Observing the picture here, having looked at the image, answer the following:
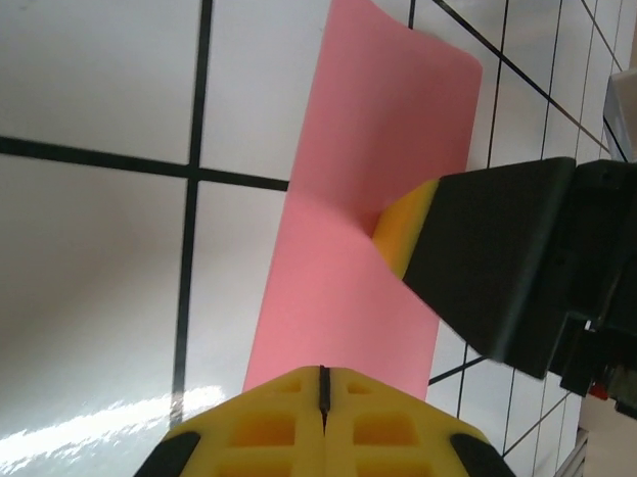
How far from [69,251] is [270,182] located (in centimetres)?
6.4

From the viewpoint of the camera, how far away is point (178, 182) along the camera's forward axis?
11.5cm

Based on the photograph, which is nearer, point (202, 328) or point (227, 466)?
point (227, 466)

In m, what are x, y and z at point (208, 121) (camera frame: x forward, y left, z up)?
(0.119, 0.032, 0.035)

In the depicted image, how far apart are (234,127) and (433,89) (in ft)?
0.392

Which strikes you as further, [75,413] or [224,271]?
[224,271]

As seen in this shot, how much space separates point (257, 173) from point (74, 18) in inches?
2.42

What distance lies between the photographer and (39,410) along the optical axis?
0.315 feet

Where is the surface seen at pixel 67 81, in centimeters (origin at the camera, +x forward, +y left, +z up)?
(9.3, 5.8, 3.6)

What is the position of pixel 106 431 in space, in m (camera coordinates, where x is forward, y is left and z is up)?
(0.108, 0.057, -0.052)

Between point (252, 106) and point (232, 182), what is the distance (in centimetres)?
2.5

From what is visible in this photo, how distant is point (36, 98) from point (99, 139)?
0.015 m

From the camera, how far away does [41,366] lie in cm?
9.6

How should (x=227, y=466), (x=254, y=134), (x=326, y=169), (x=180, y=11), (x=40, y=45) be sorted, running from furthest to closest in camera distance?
(x=326, y=169) > (x=254, y=134) > (x=180, y=11) > (x=40, y=45) > (x=227, y=466)

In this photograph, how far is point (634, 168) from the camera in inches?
4.21

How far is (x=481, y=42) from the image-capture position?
0.231 m

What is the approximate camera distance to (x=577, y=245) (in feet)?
0.370

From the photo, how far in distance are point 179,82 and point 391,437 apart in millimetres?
102

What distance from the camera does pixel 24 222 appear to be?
0.090 metres

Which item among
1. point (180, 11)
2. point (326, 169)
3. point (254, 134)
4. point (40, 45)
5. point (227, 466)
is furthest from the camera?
point (326, 169)

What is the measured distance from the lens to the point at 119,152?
0.103m

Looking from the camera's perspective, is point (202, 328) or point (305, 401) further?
point (202, 328)

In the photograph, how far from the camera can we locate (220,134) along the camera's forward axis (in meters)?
0.122
